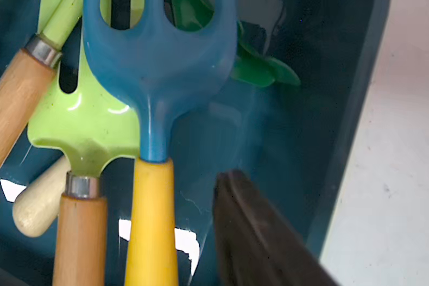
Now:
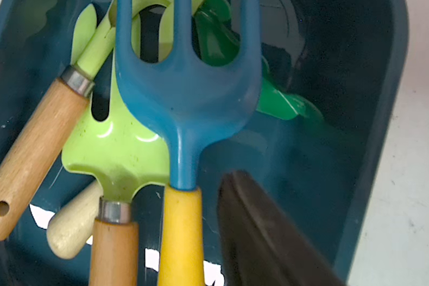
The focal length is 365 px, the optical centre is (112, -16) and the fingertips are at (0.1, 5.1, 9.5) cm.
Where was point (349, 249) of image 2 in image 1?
[325, 217]
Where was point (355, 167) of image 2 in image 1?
[332, 134]
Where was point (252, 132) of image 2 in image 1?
[226, 100]
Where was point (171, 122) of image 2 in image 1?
[142, 92]
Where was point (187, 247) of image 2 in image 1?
[158, 221]
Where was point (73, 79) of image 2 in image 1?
[38, 49]
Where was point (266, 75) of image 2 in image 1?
[242, 40]
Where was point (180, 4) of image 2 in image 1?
out of view
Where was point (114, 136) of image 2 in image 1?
[83, 109]
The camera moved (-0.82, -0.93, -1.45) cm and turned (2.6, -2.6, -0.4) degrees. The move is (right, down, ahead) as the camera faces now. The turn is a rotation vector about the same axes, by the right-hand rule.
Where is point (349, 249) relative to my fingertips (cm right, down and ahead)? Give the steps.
Same point in image 1: (325, 217)
Lens distortion: small
Without the rotation = (325, 217) rotated by (-2.6, 2.6, 0.4) degrees = (353, 250)
Parallax in x = 353 - 349 = 4 px, too small to triangulate
Depth ≈ 13.6 cm
Right of the camera ≈ 8.9 cm
Down from the camera ≈ 9.2 cm
From the fingertips = (right, down, depth) - fingertips = (8.9, 9.2, 13.6) - (0.1, 5.1, 9.5) = (8.8, 4.1, 4.1) cm
Between the fingers? no
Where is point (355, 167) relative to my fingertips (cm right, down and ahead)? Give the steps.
Same point in image 1: (332, 134)
Lens distortion: small
Without the rotation = (332, 134) rotated by (-2.6, 2.6, 0.4) degrees = (359, 160)
Parallax in y = 160 - 167 = -7 px, too small to triangulate
Depth ≈ 14.3 cm
Right of the camera ≈ 9.6 cm
Down from the camera ≈ 6.7 cm
From the fingertips = (right, down, depth) - fingertips = (9.6, 6.7, 14.3) - (0.1, 5.1, 9.5) = (9.5, 1.6, 4.8) cm
Between the fingers? no
